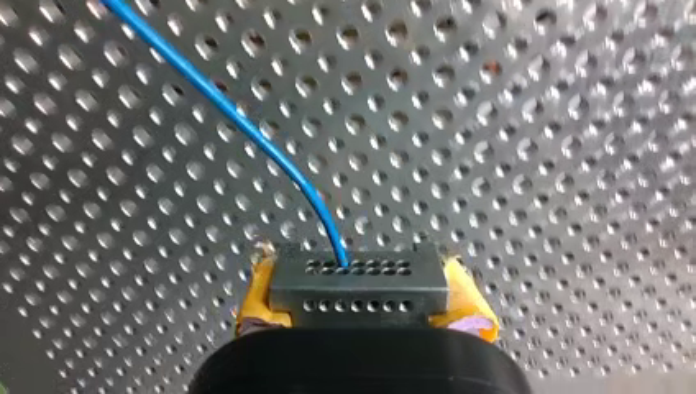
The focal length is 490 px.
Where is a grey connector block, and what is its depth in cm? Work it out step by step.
Position in the image: (384, 291)
Edge pixels: (271, 286), (445, 284)
Size in pixels = sqrt((445 - 271)^2 + (286 - 284)^2) = 174 px
Real size: about 4.2 cm
Depth = focal length * real size / size in pixels = 490 * 4.2 / 174 = 11.8 cm
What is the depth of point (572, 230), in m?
0.264
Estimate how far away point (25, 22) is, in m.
0.206
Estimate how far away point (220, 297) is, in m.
0.295
